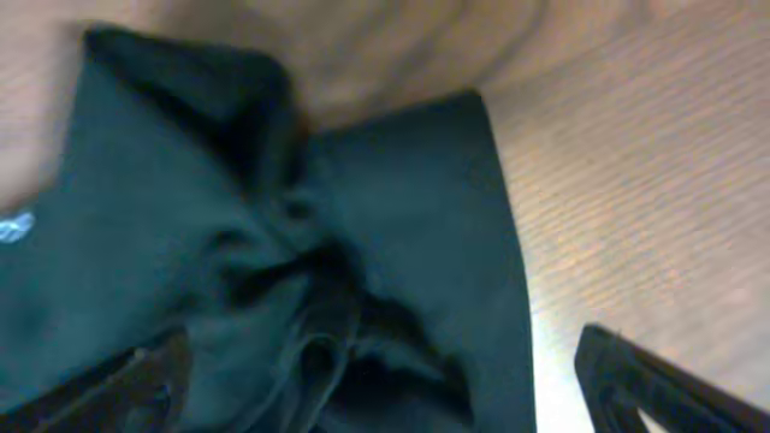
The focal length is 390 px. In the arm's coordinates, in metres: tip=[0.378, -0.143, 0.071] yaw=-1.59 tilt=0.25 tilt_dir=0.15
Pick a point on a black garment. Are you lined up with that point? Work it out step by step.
Black garment: pixel (319, 247)
Where the gripper would land: (389, 266)
Gap right in the image ≈ -0.030 m
Gap up in the image ≈ 0.007 m
Image right, in the arm's axes = (cos(yaw), sin(yaw)) = (cos(-1.59), sin(-1.59)) = (-0.019, -1.000)
Image up, in the arm's axes = (-sin(yaw), cos(yaw)) = (1.000, -0.019)
Move = gap right × image right + gap up × image up = -0.030 × (-0.019, -1.000) + 0.007 × (1.000, -0.019) = (0.008, 0.030) m
Target = tip + move = (0.378, -0.143) + (0.008, 0.030) = (0.386, -0.113) m
Distance to move = √(0.008² + 0.030²) = 0.031 m
Lined up (within 0.02 m)? 0.031 ≥ 0.02, so no
